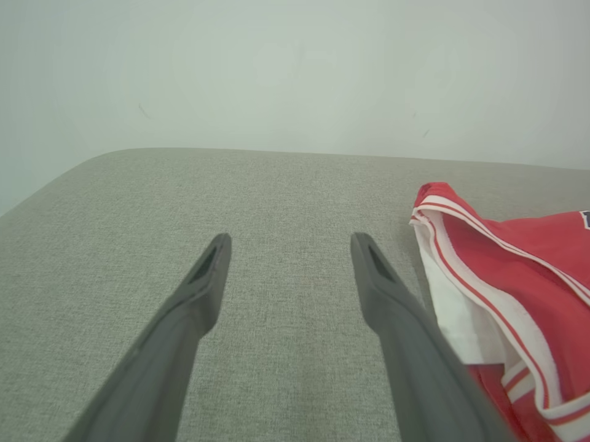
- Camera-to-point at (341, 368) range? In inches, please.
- The point at (341, 368) appears at a camera distance of 7.2 inches.
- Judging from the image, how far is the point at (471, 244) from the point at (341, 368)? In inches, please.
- The distance from the point at (471, 244) to the point at (341, 368) is 5.6 inches.
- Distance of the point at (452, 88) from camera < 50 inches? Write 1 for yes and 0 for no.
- 1
